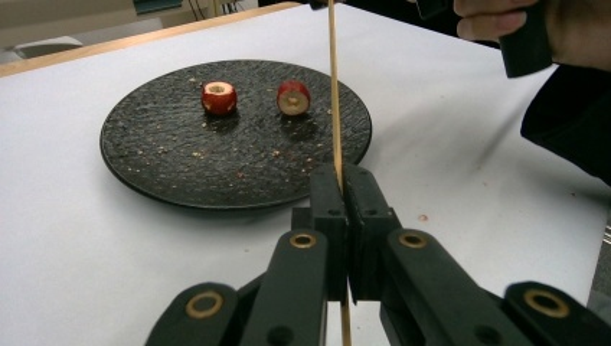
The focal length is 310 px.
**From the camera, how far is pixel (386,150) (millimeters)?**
~266 millimeters

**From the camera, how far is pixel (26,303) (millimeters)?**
~158 millimeters

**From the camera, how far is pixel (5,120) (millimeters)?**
~271 millimeters

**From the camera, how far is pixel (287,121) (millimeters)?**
~273 millimeters

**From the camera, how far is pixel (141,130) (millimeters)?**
~242 millimeters

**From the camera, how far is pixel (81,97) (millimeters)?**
~304 millimeters

